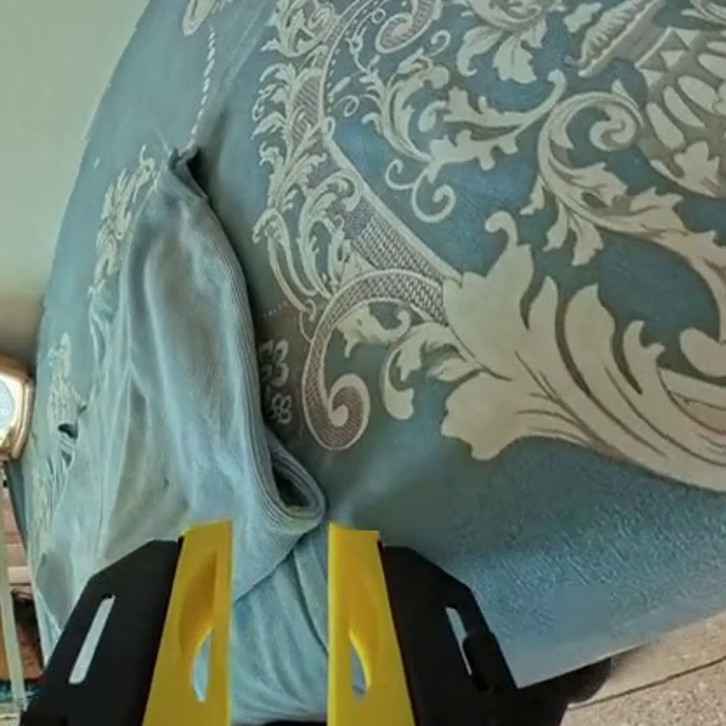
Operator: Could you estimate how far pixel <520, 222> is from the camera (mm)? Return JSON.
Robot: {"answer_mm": 172}
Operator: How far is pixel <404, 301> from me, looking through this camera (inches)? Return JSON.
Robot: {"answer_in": 8.2}
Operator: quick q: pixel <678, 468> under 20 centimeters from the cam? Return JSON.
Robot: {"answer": true}
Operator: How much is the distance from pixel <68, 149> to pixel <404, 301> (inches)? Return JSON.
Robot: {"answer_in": 38.9}
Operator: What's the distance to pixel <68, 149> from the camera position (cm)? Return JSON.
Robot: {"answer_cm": 87.6}
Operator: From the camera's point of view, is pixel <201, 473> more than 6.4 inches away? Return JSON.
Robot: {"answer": true}
